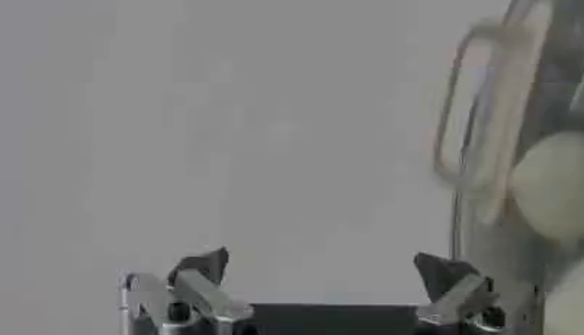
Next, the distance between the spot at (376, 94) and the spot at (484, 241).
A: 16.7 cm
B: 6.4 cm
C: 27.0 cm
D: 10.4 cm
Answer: C
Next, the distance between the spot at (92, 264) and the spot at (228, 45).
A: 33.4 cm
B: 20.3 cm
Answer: A
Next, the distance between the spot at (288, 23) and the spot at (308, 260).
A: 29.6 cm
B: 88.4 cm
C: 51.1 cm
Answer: A
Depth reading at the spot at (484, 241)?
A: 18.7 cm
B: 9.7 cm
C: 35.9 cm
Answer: C
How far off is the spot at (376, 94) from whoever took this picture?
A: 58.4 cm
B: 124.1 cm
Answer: A
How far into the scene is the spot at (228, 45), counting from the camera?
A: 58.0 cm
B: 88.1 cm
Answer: A
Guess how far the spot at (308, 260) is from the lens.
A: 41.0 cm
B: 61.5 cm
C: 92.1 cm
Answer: B
